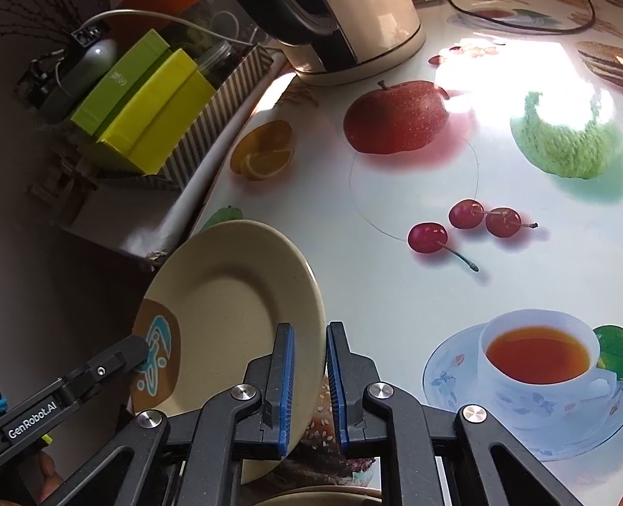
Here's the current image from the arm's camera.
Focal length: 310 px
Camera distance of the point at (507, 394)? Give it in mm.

About 100 millimetres.

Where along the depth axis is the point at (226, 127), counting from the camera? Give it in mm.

About 326 millimetres.

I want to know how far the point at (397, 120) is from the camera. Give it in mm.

About 195 millimetres.

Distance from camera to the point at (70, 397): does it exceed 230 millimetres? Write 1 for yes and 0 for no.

0

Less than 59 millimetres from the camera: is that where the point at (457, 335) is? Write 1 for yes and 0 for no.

0

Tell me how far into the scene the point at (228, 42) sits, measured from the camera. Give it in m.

About 0.338 metres.

